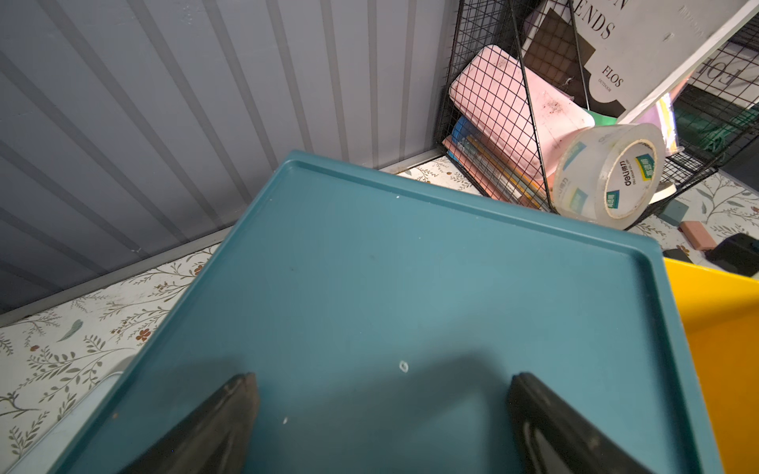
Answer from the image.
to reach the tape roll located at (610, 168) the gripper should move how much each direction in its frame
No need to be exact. Right: 24cm; up: 2cm; forward: 21cm.
